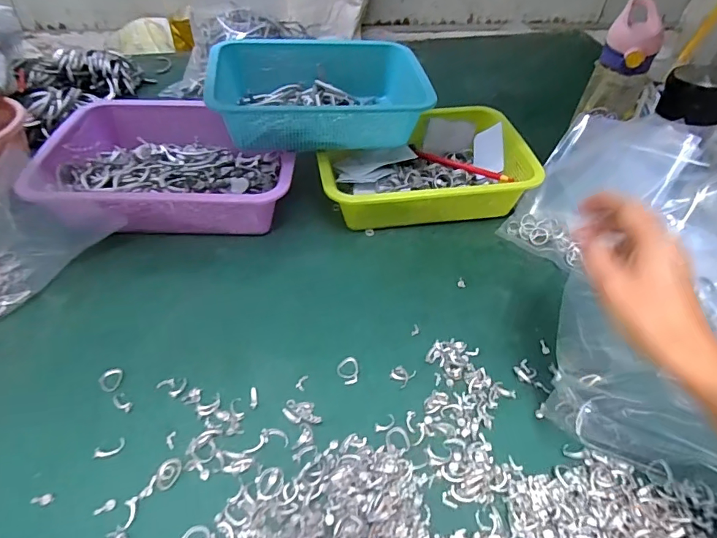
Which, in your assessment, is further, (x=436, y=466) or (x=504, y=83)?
(x=504, y=83)

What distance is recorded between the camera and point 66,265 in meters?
0.531

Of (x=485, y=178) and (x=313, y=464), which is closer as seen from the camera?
(x=313, y=464)

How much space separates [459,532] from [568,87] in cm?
87.8

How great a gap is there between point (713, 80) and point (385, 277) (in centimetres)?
40.8

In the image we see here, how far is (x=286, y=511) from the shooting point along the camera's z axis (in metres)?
0.353

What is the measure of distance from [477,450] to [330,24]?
145.5 centimetres

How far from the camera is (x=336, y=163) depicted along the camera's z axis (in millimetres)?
638

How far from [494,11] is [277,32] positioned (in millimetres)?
1461

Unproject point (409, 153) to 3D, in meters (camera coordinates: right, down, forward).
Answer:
(0.070, -0.160, 0.644)

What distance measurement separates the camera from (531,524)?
13.76 inches

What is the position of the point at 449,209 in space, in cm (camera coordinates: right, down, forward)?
(11.6, -7.6, 59.4)

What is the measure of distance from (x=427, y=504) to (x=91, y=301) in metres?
0.399

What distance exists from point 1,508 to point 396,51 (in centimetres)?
63.9

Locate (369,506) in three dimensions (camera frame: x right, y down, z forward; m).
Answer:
(0.009, 0.182, 0.356)

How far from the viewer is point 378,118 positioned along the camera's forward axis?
574 mm

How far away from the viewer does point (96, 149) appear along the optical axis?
24.67 inches

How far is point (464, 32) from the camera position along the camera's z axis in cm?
193.4

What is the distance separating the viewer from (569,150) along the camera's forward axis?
0.589 metres

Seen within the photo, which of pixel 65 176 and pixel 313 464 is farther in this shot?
pixel 65 176

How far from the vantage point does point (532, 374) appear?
0.444 metres

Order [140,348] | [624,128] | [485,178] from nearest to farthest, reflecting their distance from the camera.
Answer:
[140,348], [624,128], [485,178]

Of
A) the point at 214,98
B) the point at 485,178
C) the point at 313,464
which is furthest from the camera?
the point at 485,178
